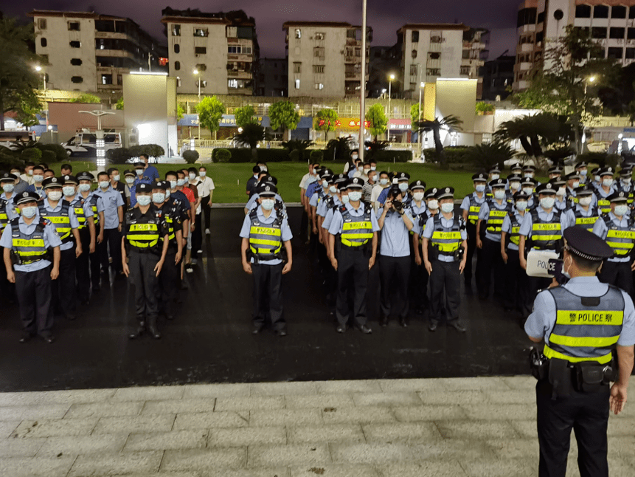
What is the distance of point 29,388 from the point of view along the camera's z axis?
586 centimetres

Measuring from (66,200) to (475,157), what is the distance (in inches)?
1009

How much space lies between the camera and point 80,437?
4828 mm

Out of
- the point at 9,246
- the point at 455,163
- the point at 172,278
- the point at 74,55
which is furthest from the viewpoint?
the point at 74,55

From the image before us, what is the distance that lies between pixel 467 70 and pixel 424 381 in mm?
80497

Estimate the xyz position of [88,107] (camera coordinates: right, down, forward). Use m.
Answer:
(-21.80, -12.50, 50.72)

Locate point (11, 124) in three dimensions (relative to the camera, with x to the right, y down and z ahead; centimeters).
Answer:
(-3575, -1333, 6222)

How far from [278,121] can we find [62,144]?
22109 millimetres

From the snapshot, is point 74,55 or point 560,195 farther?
point 74,55

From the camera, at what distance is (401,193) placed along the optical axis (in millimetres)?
8249

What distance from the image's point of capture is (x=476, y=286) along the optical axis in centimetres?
970

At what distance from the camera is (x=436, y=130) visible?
109 ft

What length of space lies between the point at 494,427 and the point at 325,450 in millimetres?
1606

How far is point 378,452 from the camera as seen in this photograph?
181 inches

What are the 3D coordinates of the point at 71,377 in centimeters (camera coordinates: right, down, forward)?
(-277, 156, 609)

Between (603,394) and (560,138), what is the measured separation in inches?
1237

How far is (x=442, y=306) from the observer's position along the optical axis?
7957mm

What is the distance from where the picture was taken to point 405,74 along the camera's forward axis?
77.6m

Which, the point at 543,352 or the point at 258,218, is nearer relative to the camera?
the point at 543,352

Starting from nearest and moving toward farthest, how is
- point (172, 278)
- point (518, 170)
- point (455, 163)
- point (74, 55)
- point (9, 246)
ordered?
1. point (9, 246)
2. point (172, 278)
3. point (518, 170)
4. point (455, 163)
5. point (74, 55)

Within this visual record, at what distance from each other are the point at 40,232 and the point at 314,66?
70.6 meters

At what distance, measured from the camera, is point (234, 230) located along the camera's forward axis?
616 inches

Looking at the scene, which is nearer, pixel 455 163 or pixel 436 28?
pixel 455 163
